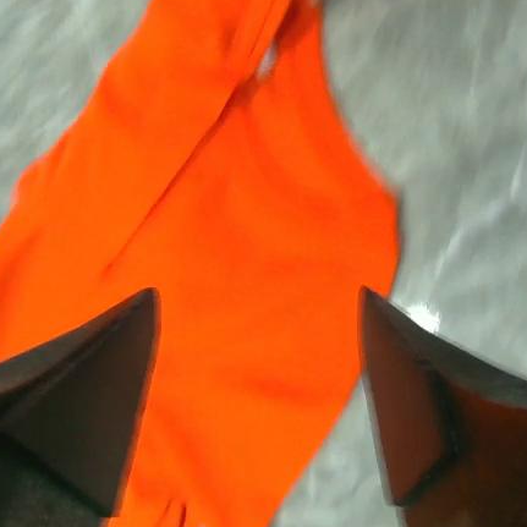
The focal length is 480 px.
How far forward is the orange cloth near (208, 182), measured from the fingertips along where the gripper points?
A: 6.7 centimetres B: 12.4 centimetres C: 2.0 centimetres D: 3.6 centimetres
B: 12.4 centimetres
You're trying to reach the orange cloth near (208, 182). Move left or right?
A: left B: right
A: left
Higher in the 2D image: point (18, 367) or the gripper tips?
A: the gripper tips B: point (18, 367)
A: the gripper tips
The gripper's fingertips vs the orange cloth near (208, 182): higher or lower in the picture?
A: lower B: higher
A: lower
